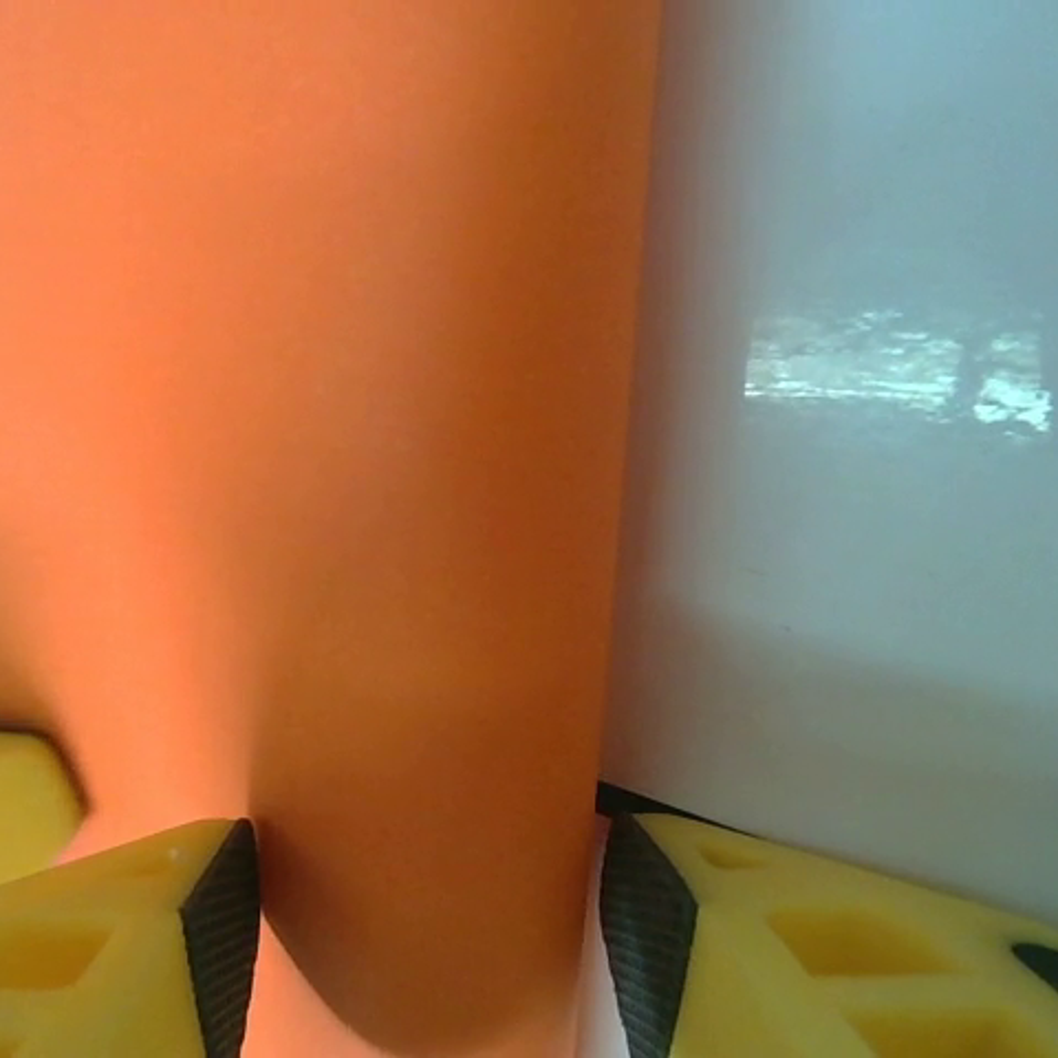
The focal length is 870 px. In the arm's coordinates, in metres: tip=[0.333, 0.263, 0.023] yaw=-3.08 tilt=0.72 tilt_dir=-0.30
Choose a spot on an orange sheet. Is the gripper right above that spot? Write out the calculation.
Orange sheet: at (270, 281)
Where the gripper would land: (437, 859)
Error right in the picture ≈ -0.009 m
Error up in the picture ≈ 0.060 m
Picture right, in the arm's axes = (cos(yaw), sin(yaw)) = (cos(-3.08), sin(-3.08)) = (-0.998, -0.062)
Picture up, in the arm's axes = (-sin(yaw), cos(yaw)) = (0.062, -0.998)
Move = error right × picture right + error up × picture up = -0.009 × (-0.998, -0.062) + 0.060 × (0.062, -0.998) = (0.013, -0.059) m
Target = tip + move = (0.333, 0.263) + (0.013, -0.059) = (0.346, 0.204) m
Distance to move = √(0.013² + (-0.059)²) = 0.060 m
Lined up (within 0.02 m)? 0.060 ≥ 0.02, so no
